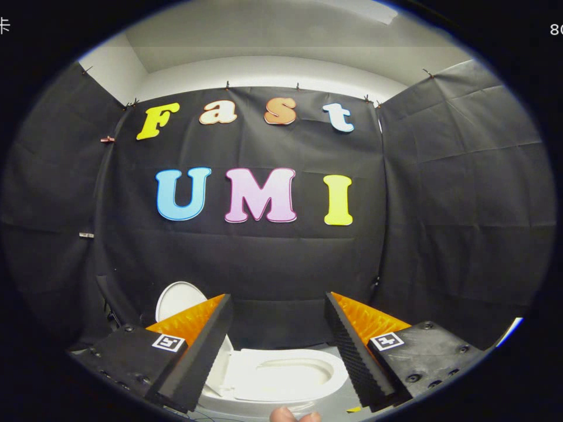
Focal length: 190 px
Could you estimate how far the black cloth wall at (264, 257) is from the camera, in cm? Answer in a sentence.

From the viewpoint of this photo, the black cloth wall at (264, 257) is 96.0 cm away.

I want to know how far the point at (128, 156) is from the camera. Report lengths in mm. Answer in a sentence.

The point at (128, 156) appears at a camera distance of 900 mm.

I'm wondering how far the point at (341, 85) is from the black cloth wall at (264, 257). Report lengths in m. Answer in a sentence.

The actual distance between the black cloth wall at (264, 257) and the point at (341, 85) is close to 1.587 m.

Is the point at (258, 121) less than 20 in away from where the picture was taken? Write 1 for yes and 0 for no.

0

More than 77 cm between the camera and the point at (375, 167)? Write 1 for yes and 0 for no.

1

